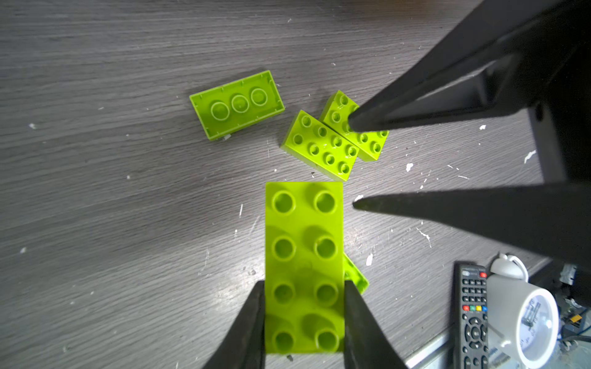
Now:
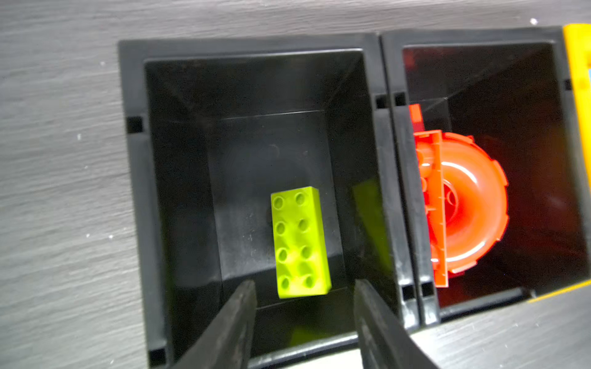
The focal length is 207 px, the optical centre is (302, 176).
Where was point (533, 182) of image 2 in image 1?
out of view
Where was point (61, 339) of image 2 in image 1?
out of view
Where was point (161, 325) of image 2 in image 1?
moved
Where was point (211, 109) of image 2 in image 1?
out of view
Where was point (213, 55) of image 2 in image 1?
out of view
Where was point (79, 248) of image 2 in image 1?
out of view
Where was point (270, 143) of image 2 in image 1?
out of view
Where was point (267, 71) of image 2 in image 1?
out of view
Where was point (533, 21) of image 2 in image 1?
out of view
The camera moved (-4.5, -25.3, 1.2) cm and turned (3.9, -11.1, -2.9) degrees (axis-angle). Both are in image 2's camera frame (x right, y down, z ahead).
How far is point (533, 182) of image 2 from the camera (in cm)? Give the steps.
Match in image 1: out of view, so can't triangulate
Depth ≈ 14.3 cm
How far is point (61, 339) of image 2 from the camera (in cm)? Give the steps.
Match in image 1: out of view, so can't triangulate
Depth ≈ 14.5 cm
